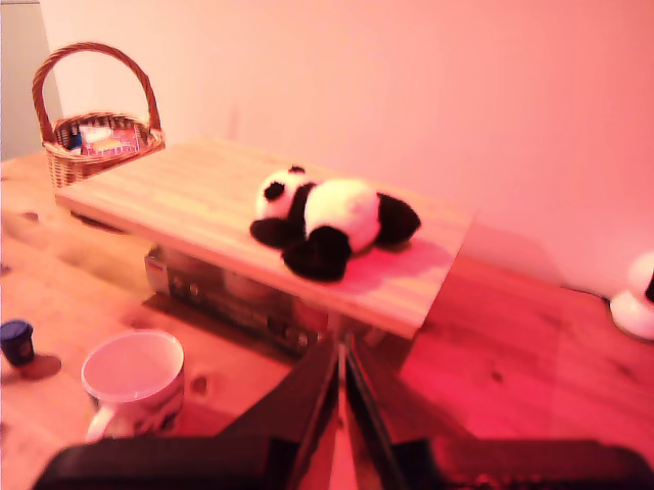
Operator: If you measured from the camera, how much farther would the point at <617, 166> be than the point at <382, 324>?
Robot: About 22.0 cm
Operator: I'm checking: the point at <615, 259> further than 33 cm from the camera? Reply YES or NO.
Robot: YES
Operator: Is the point at <526, 300> nearer than 110 cm to the camera or not? Reply YES or NO.
Robot: YES
Operator: Check whether the distance from the camera to the point at <533, 229> is below 40 cm. Reply YES or NO.
Robot: NO
Operator: Guess how far the point at <233, 405> is from the lens.
Robot: About 49.6 cm
Operator: How far is the point at <354, 88> from where the picture was taken?
Robot: About 77.9 cm
Operator: how far apart the point at <533, 229> and the point at <617, 166>
Robot: About 14.6 cm
